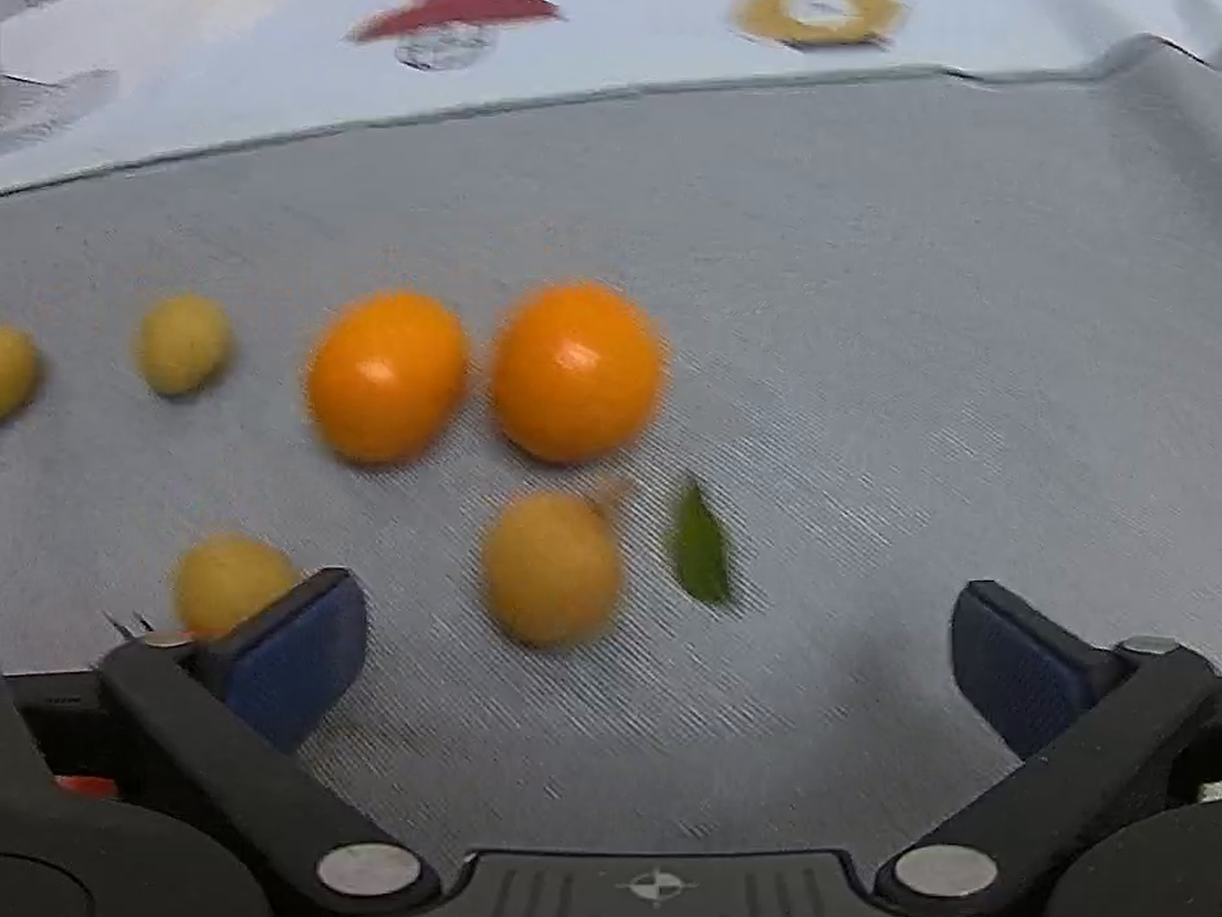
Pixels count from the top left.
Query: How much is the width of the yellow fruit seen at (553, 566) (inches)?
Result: 1.1 in.
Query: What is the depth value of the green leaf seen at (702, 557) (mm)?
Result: 199 mm.
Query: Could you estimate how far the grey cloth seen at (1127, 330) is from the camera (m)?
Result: 0.226 m.
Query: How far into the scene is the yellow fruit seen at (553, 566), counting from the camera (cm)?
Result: 18.3 cm.
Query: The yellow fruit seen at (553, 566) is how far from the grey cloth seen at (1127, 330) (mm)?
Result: 150 mm.
